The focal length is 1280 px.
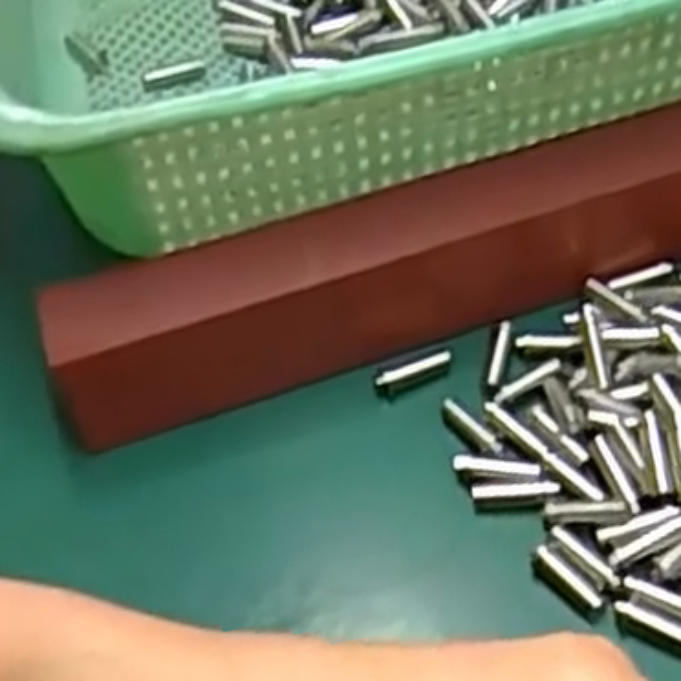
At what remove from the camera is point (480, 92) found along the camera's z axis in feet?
1.087

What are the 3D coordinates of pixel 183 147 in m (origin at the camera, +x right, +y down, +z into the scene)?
(-0.039, -0.049, 0.323)

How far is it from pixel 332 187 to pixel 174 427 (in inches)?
3.00

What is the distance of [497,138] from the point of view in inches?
13.66

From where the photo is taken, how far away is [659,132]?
1.132 feet

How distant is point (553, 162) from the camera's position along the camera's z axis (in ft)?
1.119

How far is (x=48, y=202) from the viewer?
0.374 m

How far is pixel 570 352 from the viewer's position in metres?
0.338

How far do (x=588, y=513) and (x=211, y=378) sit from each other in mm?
102

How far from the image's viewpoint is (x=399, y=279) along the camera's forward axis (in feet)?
1.080

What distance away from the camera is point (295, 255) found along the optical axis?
0.328 metres

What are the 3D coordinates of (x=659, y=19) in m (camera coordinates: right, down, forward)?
(0.083, -0.083, 0.325)

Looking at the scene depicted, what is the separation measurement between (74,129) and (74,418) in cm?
7.6

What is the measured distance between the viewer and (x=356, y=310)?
0.335 metres

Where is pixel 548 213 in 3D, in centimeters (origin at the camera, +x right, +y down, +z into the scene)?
(5.4, -3.3, 32.9)
